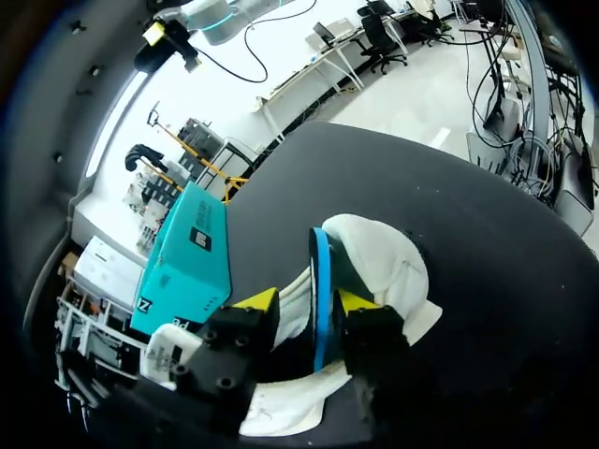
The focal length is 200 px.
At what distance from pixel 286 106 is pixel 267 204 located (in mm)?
2913

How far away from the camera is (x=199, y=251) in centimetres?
36.3

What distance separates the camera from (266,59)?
7.121ft

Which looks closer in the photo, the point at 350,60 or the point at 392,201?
the point at 392,201

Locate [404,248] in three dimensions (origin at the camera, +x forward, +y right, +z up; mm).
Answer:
(100, 57, -16)

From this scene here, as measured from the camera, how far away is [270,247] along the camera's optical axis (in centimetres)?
34.5

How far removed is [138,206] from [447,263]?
397.7 centimetres

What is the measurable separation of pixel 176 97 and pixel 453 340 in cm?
331.6

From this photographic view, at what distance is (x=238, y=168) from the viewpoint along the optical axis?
2.97 meters

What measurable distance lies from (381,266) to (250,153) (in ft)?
10.33

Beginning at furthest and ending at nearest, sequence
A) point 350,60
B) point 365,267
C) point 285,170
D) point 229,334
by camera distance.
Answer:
point 350,60
point 285,170
point 365,267
point 229,334

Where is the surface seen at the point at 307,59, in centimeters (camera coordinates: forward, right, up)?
(234.1, 5.5, 252.9)

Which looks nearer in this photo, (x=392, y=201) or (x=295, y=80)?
(x=392, y=201)

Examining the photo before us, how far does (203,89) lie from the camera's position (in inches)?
82.73

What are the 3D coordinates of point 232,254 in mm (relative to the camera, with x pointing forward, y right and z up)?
(427, -164, -80)

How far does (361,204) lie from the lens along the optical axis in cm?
26.0

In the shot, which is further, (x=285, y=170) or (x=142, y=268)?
(x=142, y=268)

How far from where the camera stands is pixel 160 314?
0.30 meters

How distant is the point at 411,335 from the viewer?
0.404 feet

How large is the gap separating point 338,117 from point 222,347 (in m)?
2.62

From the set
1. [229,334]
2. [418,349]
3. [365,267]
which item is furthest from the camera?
[418,349]

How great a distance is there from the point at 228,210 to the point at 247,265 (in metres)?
0.31

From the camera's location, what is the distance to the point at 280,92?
2085 millimetres
